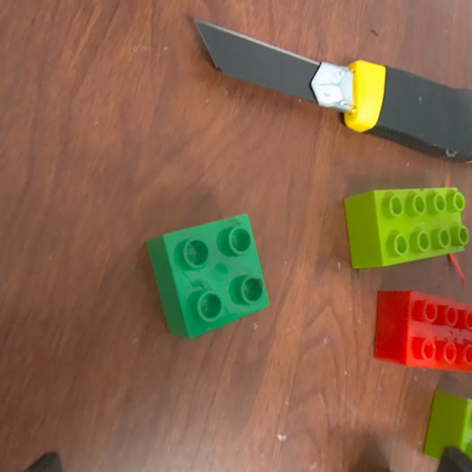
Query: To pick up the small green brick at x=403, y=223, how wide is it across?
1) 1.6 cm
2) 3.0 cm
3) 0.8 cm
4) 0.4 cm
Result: 2)
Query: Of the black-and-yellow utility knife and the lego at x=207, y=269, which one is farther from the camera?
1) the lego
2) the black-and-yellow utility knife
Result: 2)
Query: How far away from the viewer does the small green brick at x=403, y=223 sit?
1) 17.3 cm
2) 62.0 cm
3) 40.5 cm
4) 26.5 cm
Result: 1)
